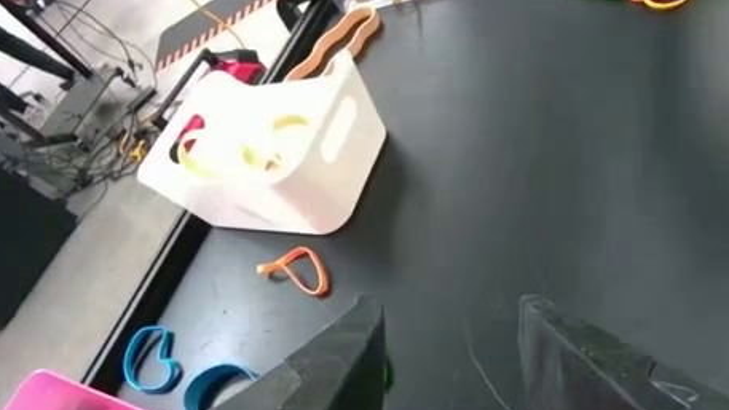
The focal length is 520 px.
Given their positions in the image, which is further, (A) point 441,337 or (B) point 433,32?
(B) point 433,32

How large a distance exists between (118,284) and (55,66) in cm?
190.5

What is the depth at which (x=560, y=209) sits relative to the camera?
33.6 cm

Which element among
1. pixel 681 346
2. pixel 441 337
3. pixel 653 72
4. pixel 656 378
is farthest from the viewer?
pixel 653 72

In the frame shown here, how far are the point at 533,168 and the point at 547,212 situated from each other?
0.140 feet

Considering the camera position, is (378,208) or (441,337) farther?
(378,208)

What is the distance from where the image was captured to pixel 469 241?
1.175 ft

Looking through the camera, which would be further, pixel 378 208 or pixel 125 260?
pixel 125 260

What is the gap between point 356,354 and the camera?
76mm

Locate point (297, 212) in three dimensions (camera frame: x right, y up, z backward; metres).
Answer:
(-0.051, -0.007, -0.406)

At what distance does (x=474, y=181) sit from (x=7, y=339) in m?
2.54

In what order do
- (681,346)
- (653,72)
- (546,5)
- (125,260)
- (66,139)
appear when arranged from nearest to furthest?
(681,346) < (653,72) < (546,5) < (125,260) < (66,139)

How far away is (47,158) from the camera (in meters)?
2.86

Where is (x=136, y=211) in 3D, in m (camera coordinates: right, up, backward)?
(-1.006, -0.031, -2.374)

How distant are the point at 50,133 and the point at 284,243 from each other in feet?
10.59

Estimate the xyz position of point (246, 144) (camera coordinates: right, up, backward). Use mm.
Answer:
(-116, 60, -529)

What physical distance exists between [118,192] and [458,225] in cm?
251.2

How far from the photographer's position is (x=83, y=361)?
1.93 meters

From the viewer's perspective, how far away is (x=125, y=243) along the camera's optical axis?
2.26m

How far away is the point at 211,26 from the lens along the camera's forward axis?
10.399 ft

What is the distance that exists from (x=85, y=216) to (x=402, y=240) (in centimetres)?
258.2

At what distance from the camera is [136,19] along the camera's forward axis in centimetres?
395.0

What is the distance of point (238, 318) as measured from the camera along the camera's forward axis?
42.8cm
